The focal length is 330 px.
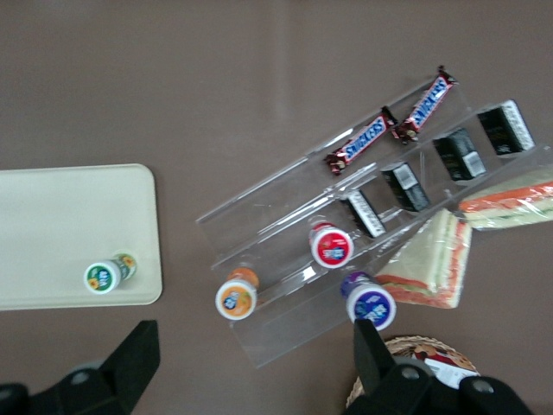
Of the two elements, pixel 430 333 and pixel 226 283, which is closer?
pixel 226 283

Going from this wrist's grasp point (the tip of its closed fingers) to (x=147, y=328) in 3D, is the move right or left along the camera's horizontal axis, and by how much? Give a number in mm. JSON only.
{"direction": "left", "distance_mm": 42}

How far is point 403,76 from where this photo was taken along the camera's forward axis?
59.7cm

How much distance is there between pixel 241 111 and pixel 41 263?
48.5cm

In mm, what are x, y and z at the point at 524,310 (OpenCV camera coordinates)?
(463, 195, 624)

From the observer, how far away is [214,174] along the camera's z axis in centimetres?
62.0

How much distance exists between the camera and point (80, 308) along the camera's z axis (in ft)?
2.116

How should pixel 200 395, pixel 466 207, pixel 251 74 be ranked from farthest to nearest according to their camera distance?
pixel 200 395, pixel 251 74, pixel 466 207

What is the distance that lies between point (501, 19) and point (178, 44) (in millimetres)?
580

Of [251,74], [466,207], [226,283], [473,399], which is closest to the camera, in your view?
[473,399]

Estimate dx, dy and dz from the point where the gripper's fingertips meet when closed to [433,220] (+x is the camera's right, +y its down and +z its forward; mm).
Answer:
(214, -36, 287)

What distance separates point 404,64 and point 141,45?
48.0cm

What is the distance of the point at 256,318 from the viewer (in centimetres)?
62.4

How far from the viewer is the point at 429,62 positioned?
0.594 metres

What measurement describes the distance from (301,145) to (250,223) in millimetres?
173

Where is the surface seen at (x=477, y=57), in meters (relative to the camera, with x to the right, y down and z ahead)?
(0.353, -0.270, 0.591)

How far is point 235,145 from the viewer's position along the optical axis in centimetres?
61.5

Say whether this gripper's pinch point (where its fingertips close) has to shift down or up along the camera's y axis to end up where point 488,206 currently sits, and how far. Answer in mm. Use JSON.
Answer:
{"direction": "up", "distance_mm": 55}

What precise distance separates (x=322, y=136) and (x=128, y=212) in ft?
1.284

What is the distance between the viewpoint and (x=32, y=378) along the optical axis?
2.156 ft

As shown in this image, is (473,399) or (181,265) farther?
(181,265)

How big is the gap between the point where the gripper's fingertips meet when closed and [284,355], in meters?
0.542

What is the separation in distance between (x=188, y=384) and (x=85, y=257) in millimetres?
320

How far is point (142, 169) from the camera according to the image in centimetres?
62.1

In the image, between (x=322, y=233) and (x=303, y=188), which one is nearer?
(x=322, y=233)

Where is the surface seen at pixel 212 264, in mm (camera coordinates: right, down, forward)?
(-128, 106, 632)

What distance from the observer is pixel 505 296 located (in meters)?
0.623
